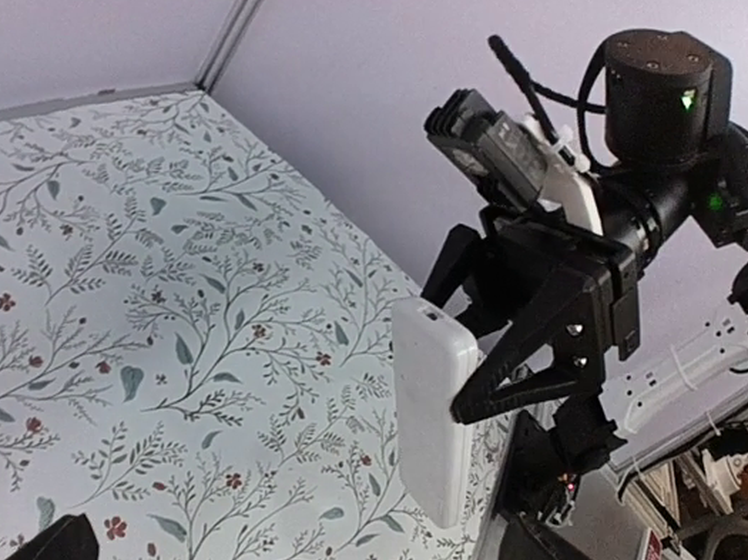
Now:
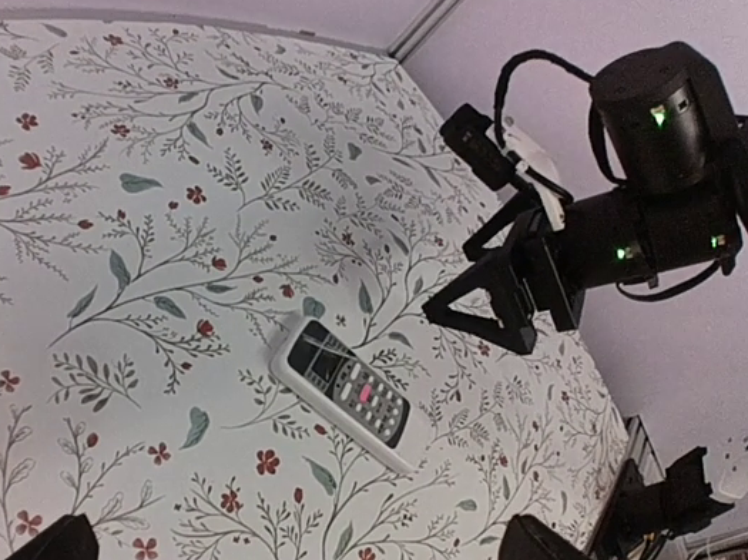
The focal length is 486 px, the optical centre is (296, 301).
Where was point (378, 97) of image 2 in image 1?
[181, 138]
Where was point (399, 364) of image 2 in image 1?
[229, 402]
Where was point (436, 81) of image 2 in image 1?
[245, 100]
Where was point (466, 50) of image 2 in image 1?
[268, 62]
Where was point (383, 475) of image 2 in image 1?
[233, 510]
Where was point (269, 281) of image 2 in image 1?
[85, 363]
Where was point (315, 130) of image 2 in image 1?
[115, 196]
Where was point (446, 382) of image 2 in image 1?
[285, 404]
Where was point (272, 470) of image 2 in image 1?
[122, 534]
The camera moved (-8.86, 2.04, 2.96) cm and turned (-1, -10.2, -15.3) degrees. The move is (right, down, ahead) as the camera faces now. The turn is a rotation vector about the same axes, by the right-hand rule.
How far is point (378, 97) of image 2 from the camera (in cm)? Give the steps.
In image 1: (181, 138)
Lens distortion: too large to triangulate
Depth by eye ≈ 60.6 cm
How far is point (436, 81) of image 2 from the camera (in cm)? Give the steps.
In image 1: (245, 100)
Lens distortion: too large to triangulate
Depth by eye ≈ 75.1 cm
